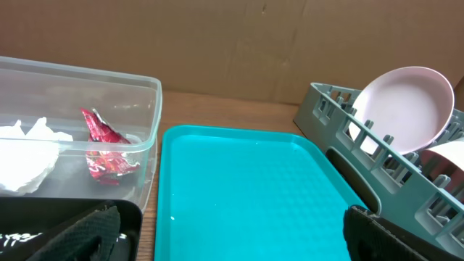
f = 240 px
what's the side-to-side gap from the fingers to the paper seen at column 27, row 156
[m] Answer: left by 0.185 meters
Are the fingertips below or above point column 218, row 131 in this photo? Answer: below
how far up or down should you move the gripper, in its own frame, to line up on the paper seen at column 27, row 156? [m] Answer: down by 0.041 meters
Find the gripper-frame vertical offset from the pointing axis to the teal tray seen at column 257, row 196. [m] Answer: down by 0.164 meters
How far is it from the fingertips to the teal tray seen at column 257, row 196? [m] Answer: approx. 0.256 meters
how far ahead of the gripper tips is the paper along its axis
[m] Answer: approx. 0.108 meters
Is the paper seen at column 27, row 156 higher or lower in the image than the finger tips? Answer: higher
